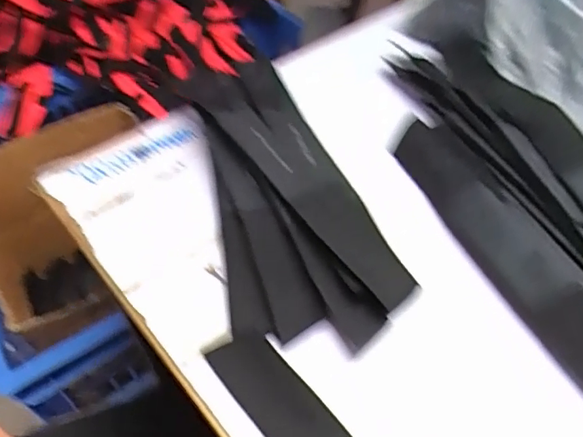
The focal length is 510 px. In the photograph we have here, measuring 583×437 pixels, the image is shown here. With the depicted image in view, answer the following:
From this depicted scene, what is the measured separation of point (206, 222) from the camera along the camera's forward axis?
0.402 meters

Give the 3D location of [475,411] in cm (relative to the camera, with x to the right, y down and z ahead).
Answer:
(11.7, 12.3, 32.8)

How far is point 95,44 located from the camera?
934 mm

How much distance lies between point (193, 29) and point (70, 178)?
609 mm

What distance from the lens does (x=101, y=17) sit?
3.064 ft

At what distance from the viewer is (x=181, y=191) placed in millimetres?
427

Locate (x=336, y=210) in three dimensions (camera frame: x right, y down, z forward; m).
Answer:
(0.034, -0.006, 0.386)

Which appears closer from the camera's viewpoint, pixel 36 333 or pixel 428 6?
pixel 428 6

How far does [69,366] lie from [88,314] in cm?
8.7

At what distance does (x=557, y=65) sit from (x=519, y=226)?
17.8 cm

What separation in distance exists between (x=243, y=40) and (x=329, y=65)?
53.3 cm

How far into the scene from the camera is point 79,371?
0.662m

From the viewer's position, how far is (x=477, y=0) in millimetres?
532

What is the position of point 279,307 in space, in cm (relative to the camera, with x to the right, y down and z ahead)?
(-0.8, 6.1, 34.9)

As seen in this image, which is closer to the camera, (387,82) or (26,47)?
(387,82)

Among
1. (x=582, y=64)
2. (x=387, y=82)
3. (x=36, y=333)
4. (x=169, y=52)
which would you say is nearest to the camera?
(x=582, y=64)

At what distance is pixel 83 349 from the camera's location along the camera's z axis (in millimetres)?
632

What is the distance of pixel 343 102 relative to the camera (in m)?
0.631

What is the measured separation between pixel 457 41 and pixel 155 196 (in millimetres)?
355

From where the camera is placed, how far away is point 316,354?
335mm

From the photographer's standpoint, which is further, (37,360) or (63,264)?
(63,264)

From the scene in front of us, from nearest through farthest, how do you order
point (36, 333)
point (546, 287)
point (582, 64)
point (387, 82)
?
point (546, 287)
point (582, 64)
point (387, 82)
point (36, 333)

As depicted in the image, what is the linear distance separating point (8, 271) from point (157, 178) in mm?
735
